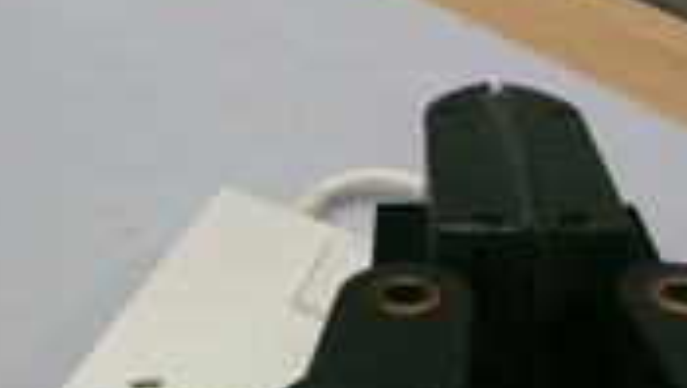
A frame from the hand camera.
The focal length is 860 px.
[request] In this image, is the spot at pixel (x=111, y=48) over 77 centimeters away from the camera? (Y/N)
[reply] N
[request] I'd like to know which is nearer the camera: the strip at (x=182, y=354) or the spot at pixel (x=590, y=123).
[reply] the strip at (x=182, y=354)
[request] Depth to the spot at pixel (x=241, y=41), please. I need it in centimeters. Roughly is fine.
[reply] approximately 37 centimeters
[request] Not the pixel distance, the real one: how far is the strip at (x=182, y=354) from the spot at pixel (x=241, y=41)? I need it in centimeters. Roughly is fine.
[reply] approximately 17 centimeters
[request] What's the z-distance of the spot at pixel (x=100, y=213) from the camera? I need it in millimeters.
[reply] approximately 307 millimeters
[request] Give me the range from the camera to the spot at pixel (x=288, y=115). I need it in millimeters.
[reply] approximately 340 millimeters
